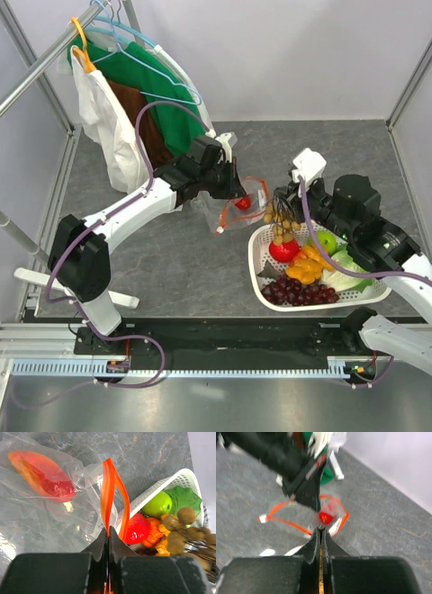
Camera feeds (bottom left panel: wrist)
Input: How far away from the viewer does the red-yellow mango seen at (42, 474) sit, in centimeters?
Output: 24.4 cm, roughly.
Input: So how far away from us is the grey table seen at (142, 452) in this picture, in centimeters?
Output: 38.3 cm from the camera.
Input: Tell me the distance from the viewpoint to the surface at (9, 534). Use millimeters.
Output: 237 mm from the camera.
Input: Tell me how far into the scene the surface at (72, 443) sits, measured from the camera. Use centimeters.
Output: Estimated at 27.9 cm.
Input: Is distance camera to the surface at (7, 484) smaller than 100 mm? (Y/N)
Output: N
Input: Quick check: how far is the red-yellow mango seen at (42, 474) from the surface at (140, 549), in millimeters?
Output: Roughly 297 mm in a straight line.
